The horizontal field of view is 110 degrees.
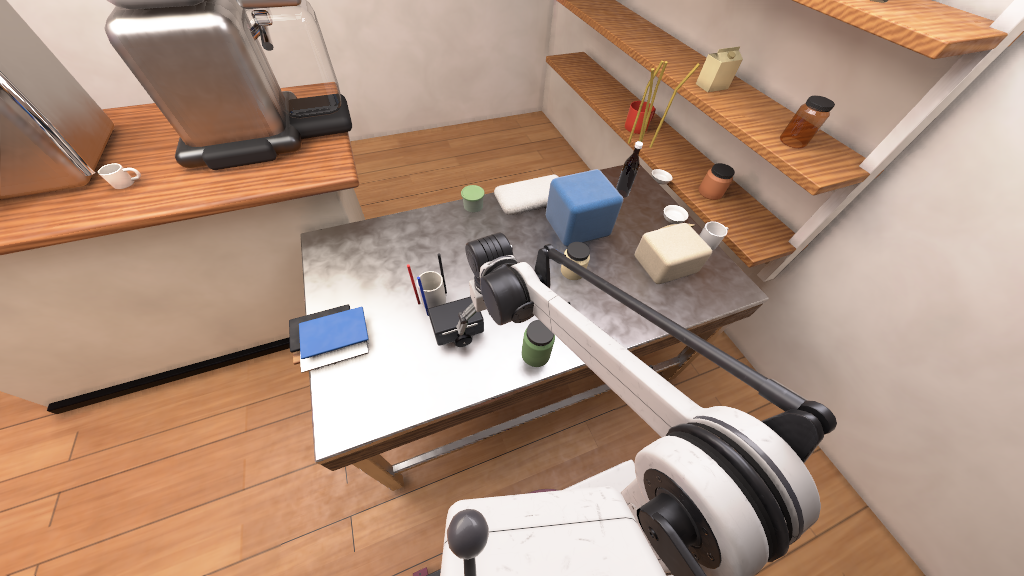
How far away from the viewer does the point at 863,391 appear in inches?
64.09

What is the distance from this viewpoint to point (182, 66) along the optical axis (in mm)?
1183

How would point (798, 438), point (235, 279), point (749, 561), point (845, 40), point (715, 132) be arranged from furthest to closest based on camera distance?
1. point (715, 132)
2. point (235, 279)
3. point (845, 40)
4. point (798, 438)
5. point (749, 561)

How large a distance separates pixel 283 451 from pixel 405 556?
0.785 m

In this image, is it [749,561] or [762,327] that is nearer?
[749,561]

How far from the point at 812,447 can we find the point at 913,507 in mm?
2135

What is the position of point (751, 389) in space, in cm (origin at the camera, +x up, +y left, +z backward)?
(-58.2, -137.3, -207.6)

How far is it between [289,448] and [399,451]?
1.771 ft

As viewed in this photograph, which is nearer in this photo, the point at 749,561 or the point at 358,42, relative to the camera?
the point at 749,561

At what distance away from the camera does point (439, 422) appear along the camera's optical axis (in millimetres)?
1139

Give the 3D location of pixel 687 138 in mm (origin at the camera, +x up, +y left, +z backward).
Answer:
(894, -1050, -2165)

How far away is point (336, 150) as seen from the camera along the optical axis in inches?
59.63

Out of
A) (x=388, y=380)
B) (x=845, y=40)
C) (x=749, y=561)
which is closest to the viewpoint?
(x=749, y=561)

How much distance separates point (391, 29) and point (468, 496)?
329.0 cm

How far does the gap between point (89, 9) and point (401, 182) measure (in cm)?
201.4

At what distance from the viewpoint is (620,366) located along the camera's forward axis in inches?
16.74

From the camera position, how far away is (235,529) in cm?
158.5

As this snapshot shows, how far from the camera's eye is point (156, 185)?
4.390ft

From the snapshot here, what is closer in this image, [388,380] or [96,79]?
[388,380]

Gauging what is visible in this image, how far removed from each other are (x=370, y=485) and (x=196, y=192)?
4.670ft

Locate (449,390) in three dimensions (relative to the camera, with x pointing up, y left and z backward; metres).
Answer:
(-0.328, 0.200, -1.159)

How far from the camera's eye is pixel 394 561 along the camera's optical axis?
5.062 feet

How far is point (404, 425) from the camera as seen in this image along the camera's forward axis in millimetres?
1089
